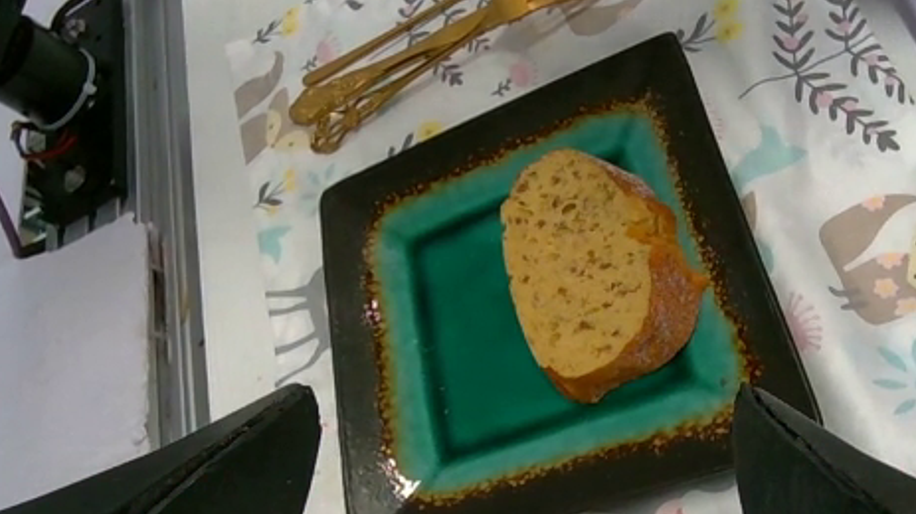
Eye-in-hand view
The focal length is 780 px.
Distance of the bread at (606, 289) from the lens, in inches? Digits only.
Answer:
12.8
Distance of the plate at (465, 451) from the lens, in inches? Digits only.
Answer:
13.8
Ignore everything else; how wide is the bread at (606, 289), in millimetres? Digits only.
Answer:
79
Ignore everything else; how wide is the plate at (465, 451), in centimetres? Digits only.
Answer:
20.7
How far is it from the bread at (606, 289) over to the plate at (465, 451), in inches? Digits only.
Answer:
3.9
